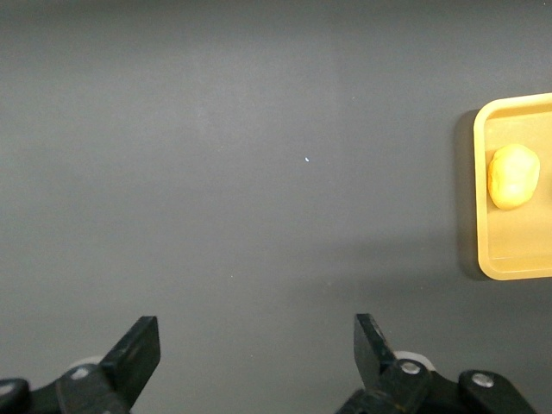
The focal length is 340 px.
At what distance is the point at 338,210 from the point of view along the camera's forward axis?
0.525 metres

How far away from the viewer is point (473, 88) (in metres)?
0.486

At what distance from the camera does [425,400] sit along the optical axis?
0.312 feet

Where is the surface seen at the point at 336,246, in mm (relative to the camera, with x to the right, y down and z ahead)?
(92, 57, 533)

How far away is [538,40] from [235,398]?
2.393 ft

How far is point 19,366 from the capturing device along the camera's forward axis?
1.978 ft

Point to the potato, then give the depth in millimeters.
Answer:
[513, 175], 444 millimeters

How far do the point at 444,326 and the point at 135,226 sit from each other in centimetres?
53.0

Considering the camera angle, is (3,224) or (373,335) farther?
(3,224)

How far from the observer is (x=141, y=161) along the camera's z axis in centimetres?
53.6

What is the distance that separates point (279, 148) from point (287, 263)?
0.601ft

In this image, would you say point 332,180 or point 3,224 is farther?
point 3,224

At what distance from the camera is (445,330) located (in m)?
0.538

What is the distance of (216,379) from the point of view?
0.578 m

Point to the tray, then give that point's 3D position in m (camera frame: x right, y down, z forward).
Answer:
(483, 250), at (0.306, 0.060, 0.496)

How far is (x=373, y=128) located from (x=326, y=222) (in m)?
0.159

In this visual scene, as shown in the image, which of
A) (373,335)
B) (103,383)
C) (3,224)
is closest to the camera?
(103,383)

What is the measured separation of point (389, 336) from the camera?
1.793 ft

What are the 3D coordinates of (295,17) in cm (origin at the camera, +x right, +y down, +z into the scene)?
(2.5, -28.6, 49.1)
